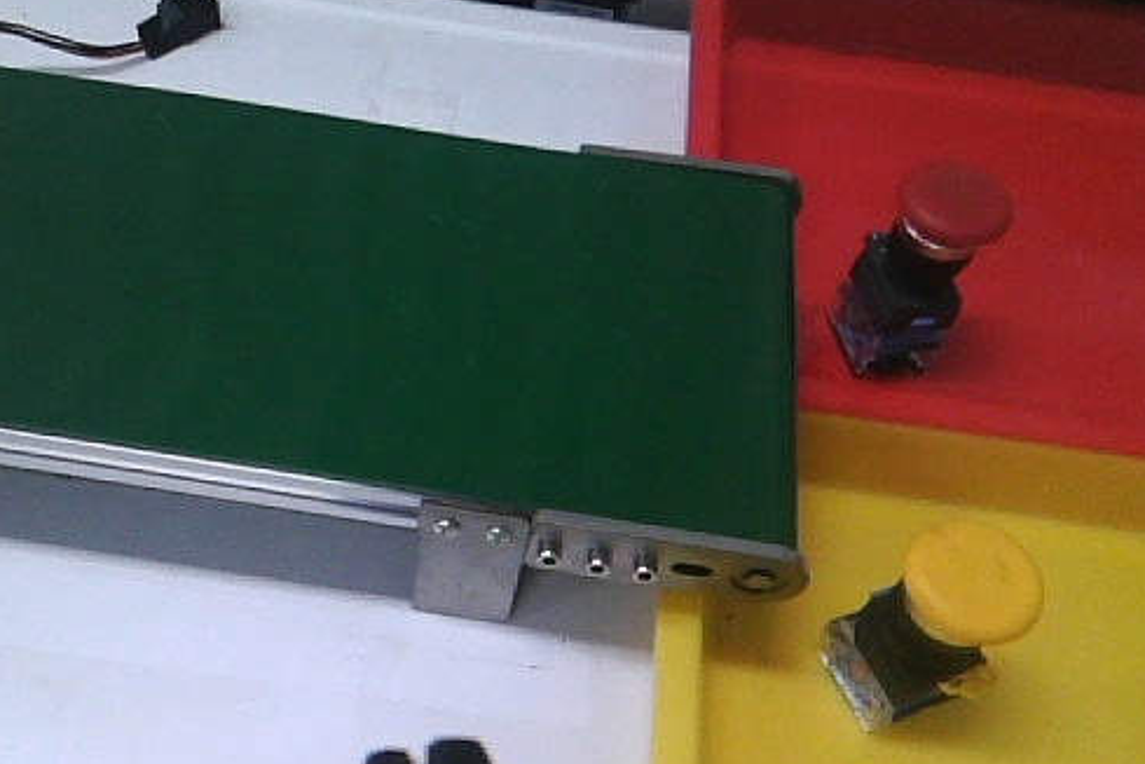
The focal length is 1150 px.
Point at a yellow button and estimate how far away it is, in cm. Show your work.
Pixel: (972, 582)
Edge pixels: (904, 583), (1040, 583)
Size in the image = 1040 - 904 = 136 px
Actual size ≈ 3.7 cm
Distance from the camera = focal length * actual size / size in the image = 1150 * 3.7 / 136 = 31.3 cm
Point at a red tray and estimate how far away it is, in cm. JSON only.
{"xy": [841, 85], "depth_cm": 53.9}
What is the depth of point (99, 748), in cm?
36.8
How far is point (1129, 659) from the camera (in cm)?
39.6
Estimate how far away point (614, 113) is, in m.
0.523
